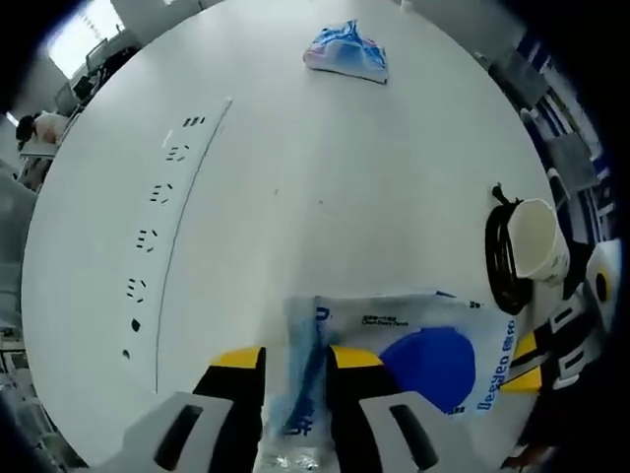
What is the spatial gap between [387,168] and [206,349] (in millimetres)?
207

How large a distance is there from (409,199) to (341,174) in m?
0.059

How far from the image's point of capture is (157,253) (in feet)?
0.500

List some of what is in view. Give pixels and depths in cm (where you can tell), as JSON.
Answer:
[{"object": "white round table", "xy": [324, 187], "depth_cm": 15.6}, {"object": "black coiled cable", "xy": [499, 259]}, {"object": "cream paper cup", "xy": [538, 239]}, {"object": "small blue-and-pink packet", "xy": [347, 51]}]

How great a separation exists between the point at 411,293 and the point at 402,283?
0.037ft

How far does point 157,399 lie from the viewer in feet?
0.413

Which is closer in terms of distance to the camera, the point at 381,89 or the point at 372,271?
the point at 372,271

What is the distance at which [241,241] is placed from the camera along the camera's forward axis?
151mm

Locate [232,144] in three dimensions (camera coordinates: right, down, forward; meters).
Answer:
(-0.067, -0.097, 0.169)

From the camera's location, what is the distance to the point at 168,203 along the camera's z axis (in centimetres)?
16.1

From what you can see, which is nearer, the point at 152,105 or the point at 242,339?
the point at 242,339

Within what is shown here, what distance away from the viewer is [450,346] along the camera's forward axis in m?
0.115

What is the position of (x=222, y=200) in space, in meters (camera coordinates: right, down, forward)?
(-0.066, -0.040, 0.158)

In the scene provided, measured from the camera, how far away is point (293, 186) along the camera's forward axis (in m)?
0.157

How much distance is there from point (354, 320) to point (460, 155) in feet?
0.651

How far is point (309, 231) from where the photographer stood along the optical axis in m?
0.150

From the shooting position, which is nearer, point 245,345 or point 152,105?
point 245,345

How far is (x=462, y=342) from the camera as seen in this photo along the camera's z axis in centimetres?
11.6
